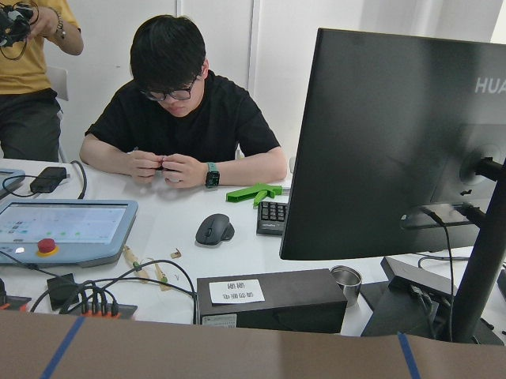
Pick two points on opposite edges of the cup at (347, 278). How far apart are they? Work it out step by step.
True span: about 6.4 cm
Opposite edges: (342, 265), (357, 298)
Span in pixels = sqrt((357 - 342)^2 + (298 - 265)^2) = 36 px
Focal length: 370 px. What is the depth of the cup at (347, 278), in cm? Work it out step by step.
Depth = focal length * true span / span in pixels = 370 * 6.4 / 36 = 65.8 cm
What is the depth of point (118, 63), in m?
2.163
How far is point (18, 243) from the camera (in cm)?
69.7
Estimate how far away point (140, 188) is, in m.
0.991
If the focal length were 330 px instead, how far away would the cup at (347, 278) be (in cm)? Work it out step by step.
Depth = focal length * true span / span in pixels = 330 * 6.4 / 36 = 58.7 cm
